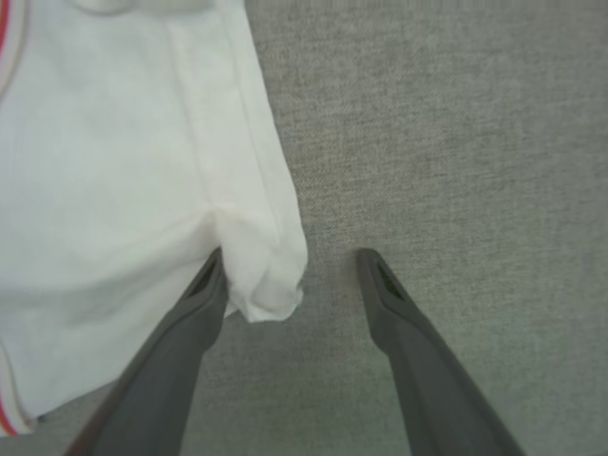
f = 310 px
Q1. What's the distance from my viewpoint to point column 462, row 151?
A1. Approx. 94 mm

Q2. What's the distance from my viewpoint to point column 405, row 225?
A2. Approx. 95 mm

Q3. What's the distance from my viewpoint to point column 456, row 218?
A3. Approx. 96 mm

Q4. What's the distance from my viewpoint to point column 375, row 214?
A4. Approx. 94 mm

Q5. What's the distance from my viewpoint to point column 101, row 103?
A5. Approx. 83 mm

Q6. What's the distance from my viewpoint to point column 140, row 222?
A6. Approx. 88 mm

